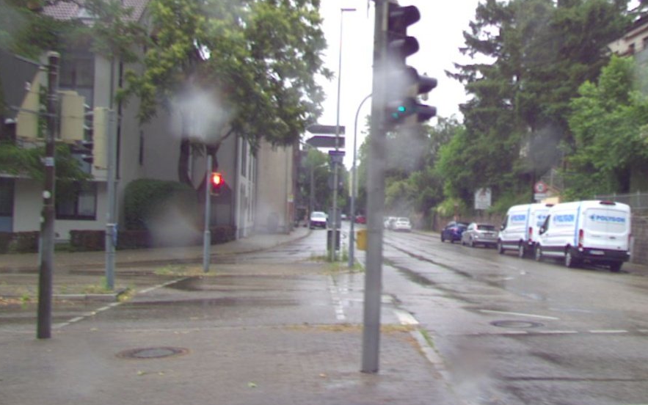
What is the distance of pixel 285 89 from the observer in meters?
32.9

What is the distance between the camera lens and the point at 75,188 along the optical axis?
1285 inches

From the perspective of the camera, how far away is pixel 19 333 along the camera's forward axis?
1035 cm

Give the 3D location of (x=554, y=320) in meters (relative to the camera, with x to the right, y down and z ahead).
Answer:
(3.63, 1.81, 11.24)

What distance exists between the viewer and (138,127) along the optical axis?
36.1 m

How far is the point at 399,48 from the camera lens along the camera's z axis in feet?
21.8

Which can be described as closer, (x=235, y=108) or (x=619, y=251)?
(x=619, y=251)

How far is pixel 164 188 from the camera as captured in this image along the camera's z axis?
31798 millimetres

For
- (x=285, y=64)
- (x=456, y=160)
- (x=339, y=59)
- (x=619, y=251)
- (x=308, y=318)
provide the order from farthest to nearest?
1. (x=456, y=160)
2. (x=285, y=64)
3. (x=339, y=59)
4. (x=619, y=251)
5. (x=308, y=318)

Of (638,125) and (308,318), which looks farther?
(638,125)

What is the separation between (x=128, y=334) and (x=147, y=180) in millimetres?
28426

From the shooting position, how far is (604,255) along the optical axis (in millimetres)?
25353

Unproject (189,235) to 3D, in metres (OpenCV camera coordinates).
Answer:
(-5.96, 1.45, 33.69)

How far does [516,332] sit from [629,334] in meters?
1.49

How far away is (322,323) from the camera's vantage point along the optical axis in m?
10.9

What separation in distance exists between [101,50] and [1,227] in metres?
10.2

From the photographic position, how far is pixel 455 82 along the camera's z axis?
186ft

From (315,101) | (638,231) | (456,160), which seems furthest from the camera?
(456,160)

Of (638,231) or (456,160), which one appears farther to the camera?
(456,160)

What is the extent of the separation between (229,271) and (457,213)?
4498cm

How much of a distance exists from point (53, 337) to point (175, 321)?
1.91 m

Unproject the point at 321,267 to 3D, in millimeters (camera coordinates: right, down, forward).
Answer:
(-34, 2281, 26671)

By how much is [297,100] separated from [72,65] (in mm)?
12229
